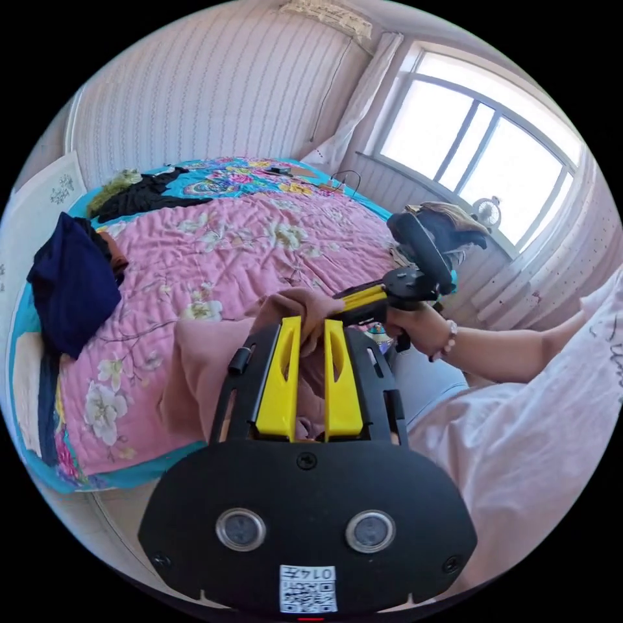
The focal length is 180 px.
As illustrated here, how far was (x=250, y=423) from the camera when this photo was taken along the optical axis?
6.1 centimetres

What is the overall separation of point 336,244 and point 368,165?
1.760 metres

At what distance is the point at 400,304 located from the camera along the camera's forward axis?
0.195 m

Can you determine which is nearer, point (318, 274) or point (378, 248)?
point (318, 274)

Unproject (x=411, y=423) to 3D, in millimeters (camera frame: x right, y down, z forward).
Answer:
(191, 209, 295)

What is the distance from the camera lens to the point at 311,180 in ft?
3.891

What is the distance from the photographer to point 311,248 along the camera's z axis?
0.585m

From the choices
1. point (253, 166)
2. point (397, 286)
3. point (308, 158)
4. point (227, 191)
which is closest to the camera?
point (397, 286)

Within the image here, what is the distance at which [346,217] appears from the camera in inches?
33.81

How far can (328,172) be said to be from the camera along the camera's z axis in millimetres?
1742

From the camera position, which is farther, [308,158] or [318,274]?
[308,158]

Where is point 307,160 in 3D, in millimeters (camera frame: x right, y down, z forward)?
(-79, -1706, 1550)

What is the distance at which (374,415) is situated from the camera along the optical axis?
64 millimetres

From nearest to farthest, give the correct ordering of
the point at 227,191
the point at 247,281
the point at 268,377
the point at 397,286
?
the point at 268,377 → the point at 397,286 → the point at 247,281 → the point at 227,191

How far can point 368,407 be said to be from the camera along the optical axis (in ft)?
0.221

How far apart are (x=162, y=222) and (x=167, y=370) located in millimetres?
569

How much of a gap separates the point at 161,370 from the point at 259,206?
0.708 meters

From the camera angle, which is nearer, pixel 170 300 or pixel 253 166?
pixel 170 300

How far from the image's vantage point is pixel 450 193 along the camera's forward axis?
1200 mm

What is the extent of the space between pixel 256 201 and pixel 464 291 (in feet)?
5.874

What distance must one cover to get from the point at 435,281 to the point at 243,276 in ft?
1.362

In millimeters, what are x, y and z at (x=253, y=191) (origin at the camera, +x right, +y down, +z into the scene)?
(-324, -658, 791)

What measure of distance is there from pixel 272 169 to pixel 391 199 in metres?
1.220
